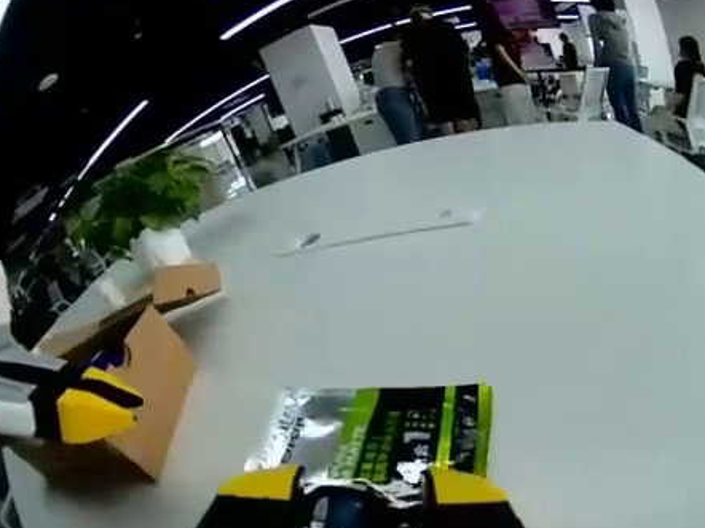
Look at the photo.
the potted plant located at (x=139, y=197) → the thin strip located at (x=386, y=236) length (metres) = 0.563
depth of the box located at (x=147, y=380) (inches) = 10.0
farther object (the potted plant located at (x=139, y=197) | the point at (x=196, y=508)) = potted plant located at (x=139, y=197)
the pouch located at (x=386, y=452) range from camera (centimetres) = 17.4
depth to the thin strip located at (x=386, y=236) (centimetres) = 44.0
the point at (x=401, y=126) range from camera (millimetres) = 2614
